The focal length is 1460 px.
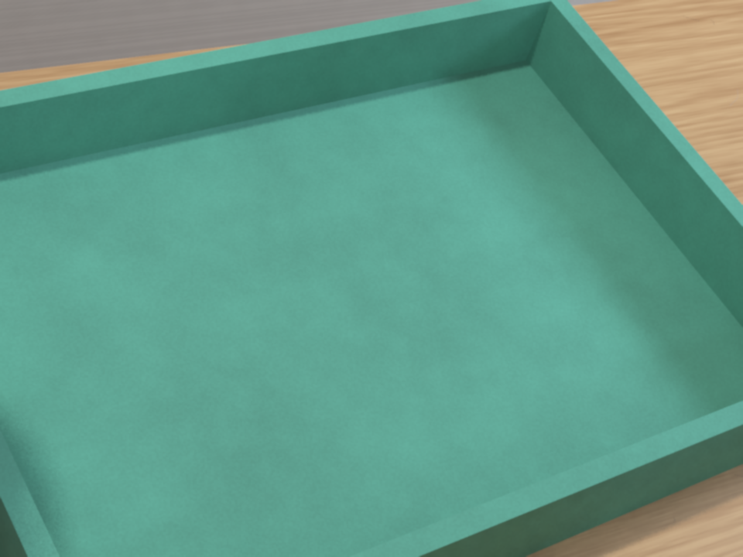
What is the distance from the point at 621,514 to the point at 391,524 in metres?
0.071

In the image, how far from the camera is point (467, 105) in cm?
51.9

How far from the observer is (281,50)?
47.0 cm

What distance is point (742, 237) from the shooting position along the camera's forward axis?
47.1 centimetres

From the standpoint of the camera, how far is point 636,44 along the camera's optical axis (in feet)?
1.878

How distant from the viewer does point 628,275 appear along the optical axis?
0.484 m

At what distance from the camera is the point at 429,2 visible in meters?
0.758

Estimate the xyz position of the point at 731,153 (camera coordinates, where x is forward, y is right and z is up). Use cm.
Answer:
(54.3, 13.4, 4.7)

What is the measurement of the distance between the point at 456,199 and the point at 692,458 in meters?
0.123

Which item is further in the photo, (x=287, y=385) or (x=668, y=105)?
(x=668, y=105)

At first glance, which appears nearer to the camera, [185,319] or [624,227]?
[185,319]

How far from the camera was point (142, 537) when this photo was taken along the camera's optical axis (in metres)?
0.377

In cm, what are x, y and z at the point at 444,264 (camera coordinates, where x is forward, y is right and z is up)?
(46.6, 2.3, 0.4)

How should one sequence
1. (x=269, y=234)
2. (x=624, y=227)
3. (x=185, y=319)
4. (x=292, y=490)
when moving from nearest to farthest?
1. (x=292, y=490)
2. (x=185, y=319)
3. (x=269, y=234)
4. (x=624, y=227)

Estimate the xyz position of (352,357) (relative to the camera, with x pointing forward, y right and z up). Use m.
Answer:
(0.433, -0.006, -0.023)

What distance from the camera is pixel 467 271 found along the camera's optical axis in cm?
46.7

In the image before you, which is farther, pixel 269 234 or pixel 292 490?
pixel 269 234

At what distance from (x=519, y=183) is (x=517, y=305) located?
0.056 m

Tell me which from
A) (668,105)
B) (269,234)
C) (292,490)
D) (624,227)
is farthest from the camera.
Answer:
(668,105)

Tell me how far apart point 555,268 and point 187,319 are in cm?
12.6

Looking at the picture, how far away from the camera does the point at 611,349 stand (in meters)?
0.460

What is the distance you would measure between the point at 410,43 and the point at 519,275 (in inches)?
3.61

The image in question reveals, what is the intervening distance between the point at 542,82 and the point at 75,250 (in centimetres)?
19.5
